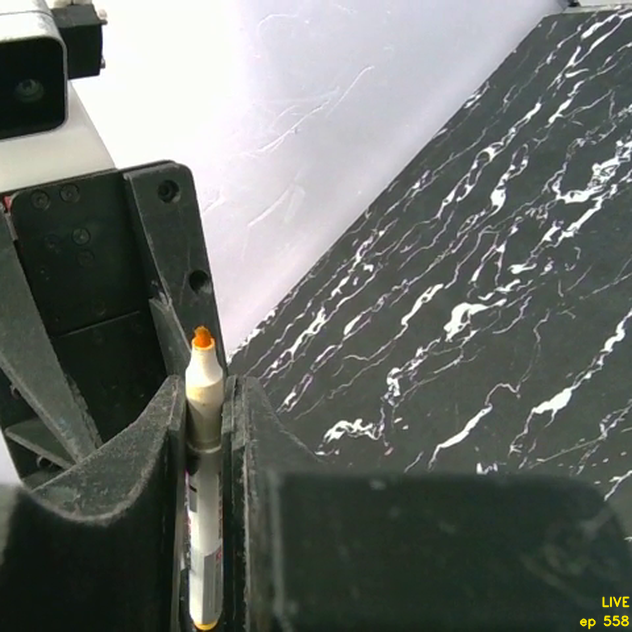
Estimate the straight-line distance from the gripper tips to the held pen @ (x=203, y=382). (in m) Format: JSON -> {"answer_m": 0.03}
